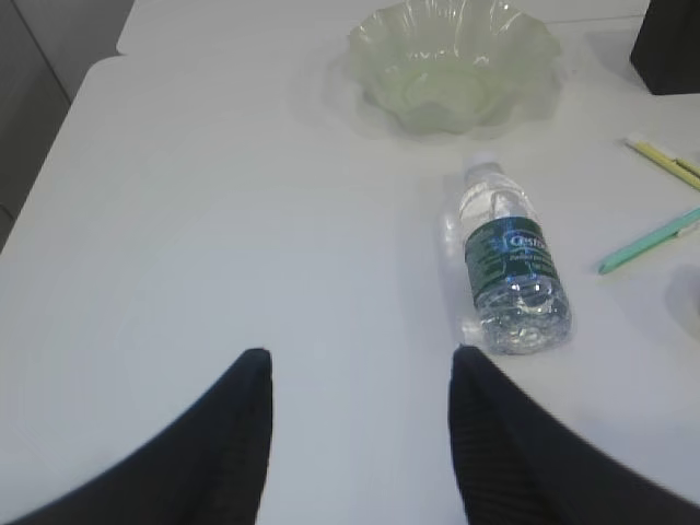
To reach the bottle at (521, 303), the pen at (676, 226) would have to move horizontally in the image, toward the left.
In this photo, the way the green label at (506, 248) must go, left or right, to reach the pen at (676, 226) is right.
